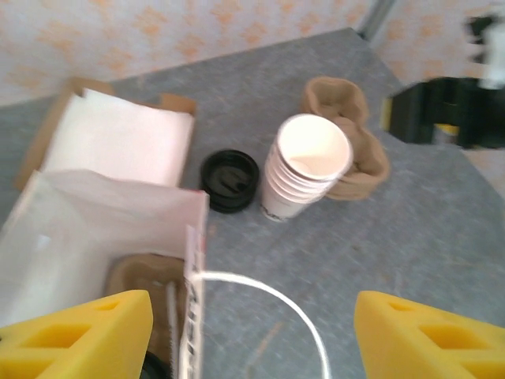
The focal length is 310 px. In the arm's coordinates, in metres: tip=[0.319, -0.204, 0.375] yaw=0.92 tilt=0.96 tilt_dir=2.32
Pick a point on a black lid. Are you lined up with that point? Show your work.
Black lid: at (229, 173)
Spot straight below the gripper: (192, 343)
Error right in the image ≈ 0.034 m
Error up in the image ≈ 0.238 m
Image right, in the arm's axes = (cos(yaw), sin(yaw)) = (cos(0.92), sin(0.92)) = (0.606, 0.796)
Image up, in the arm's axes = (-sin(yaw), cos(yaw)) = (-0.796, 0.606)
Move = error right × image right + error up × image up = 0.034 × (0.606, 0.796) + 0.238 × (-0.796, 0.606) = (-0.169, 0.171) m
Goal = tip + move = (0.319, -0.204) + (-0.169, 0.171) = (0.150, -0.033) m
Length of the move = √((-0.169)² + 0.171²) = 0.240 m
Lined up (within 0.02 m)? 0.240 ≥ 0.02, so no
